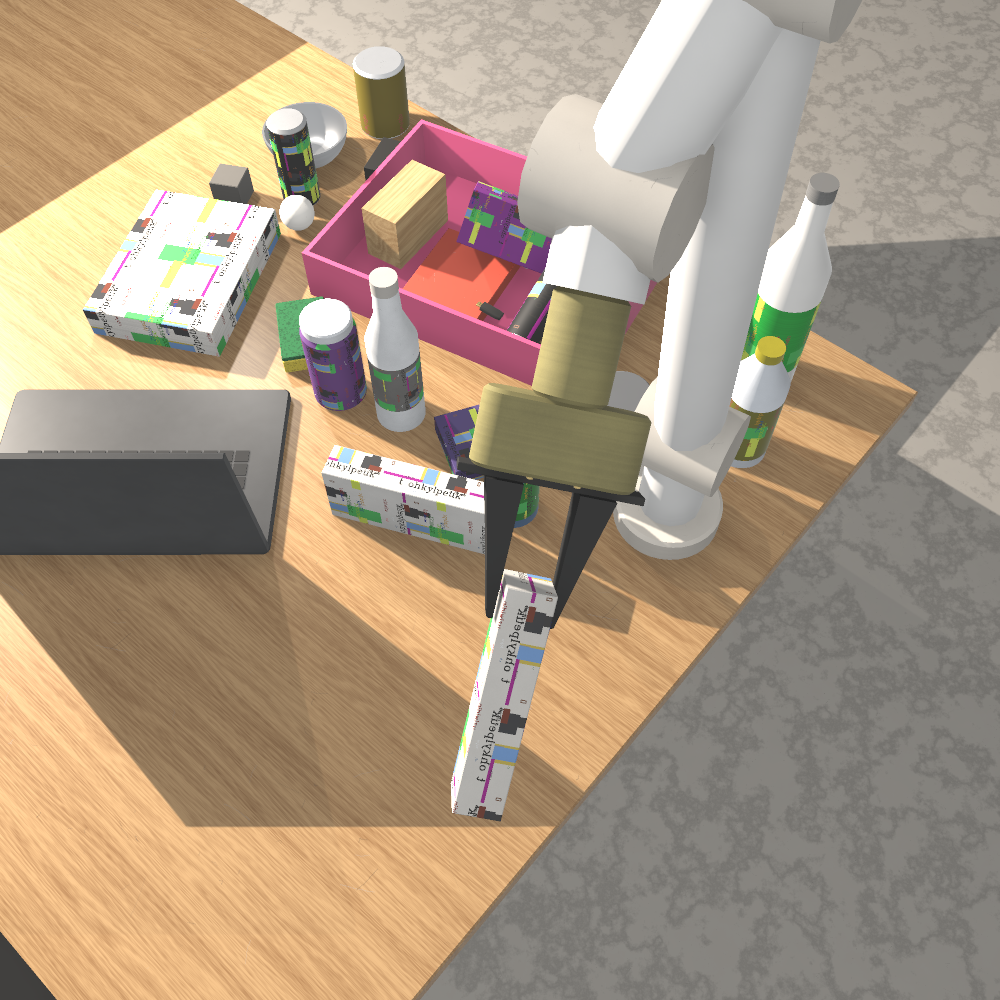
From this vantage point, how far off is the ball near 297,212?
a) 239 centimetres
b) 409 centimetres
c) 82 centimetres
d) 140 centimetres
Answer: d)
From this vantage point, how far off is the jar near 333,354?
a) 331 centimetres
b) 166 centimetres
c) 235 centimetres
d) 117 centimetres
Answer: d)
From this vantage point, how far off is the can near 293,154?
a) 32 centimetres
b) 285 centimetres
c) 67 centimetres
d) 138 centimetres
Answer: d)
From this vantage point, how far off is the bottle near 795,276?
a) 112 centimetres
b) 55 centimetres
Answer: a)
